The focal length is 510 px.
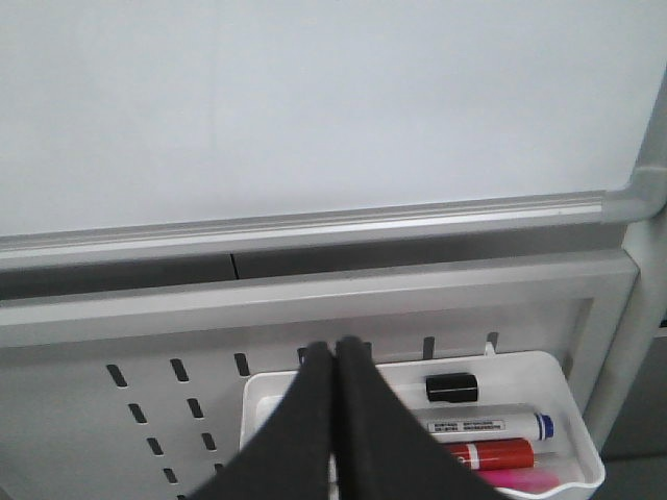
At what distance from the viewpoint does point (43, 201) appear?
26.5cm

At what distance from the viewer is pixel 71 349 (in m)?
0.333

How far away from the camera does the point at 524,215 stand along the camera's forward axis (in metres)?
0.273

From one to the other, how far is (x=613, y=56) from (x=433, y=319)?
0.182m

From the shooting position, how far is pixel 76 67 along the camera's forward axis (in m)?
0.223

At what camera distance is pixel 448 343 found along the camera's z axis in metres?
0.350

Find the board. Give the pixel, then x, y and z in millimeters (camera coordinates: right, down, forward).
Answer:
(314, 105), at (-11, -64, 246)

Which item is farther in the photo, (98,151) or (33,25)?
(98,151)

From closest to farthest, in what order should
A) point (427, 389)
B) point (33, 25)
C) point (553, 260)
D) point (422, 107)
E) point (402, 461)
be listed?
point (402, 461)
point (33, 25)
point (422, 107)
point (553, 260)
point (427, 389)

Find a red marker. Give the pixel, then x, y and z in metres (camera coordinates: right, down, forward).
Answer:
(496, 455), at (0.097, 0.132, 0.313)

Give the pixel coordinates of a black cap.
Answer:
(452, 388)

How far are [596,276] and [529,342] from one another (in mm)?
71

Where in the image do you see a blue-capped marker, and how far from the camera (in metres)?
(490, 425), 0.323 metres

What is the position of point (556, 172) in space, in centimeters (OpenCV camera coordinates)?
(12.0, -3.7, 28.2)

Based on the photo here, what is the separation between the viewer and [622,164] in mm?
280

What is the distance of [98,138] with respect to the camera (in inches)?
9.71

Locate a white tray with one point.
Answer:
(578, 416)

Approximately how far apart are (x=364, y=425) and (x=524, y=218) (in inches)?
8.62

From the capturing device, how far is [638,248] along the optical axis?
29.2 centimetres

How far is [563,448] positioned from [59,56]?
351 mm

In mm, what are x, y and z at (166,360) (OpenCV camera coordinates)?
(-116, 82, 346)

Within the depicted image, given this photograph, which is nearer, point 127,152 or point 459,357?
point 127,152
